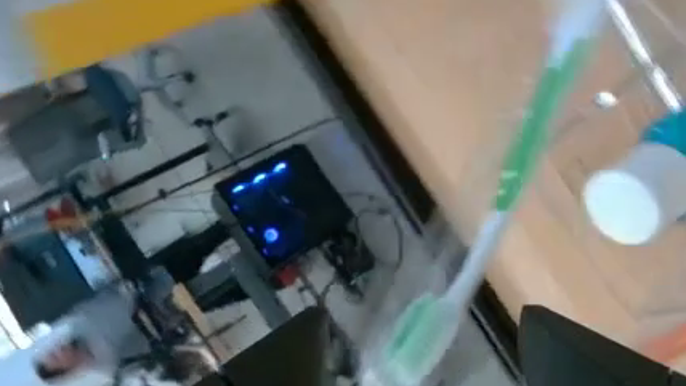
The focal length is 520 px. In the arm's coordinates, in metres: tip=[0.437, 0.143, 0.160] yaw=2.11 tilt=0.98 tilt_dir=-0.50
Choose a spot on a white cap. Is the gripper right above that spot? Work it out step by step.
White cap: at (641, 194)
Spot straight below the gripper: (597, 202)
Gap right in the picture: about 0.008 m
Gap up in the picture: about 0.008 m
Picture right, in the arm's axes = (cos(yaw), sin(yaw)) = (cos(2.11), sin(2.11)) = (-0.513, 0.858)
Picture up, in the arm's axes = (-sin(yaw), cos(yaw)) = (-0.858, -0.513)
Move = gap right * picture right + gap up * picture up = 0.008 * (-0.513, 0.858) + 0.008 * (-0.858, -0.513) = (-0.011, 0.003) m
Goal = tip + move = (0.437, 0.143) + (-0.011, 0.003) = (0.426, 0.146) m
Distance to move = sqrt((-0.011)^2 + 0.003^2) = 0.011 m
Lined up (within 0.02 m)? 0.011 < 0.02, so yes
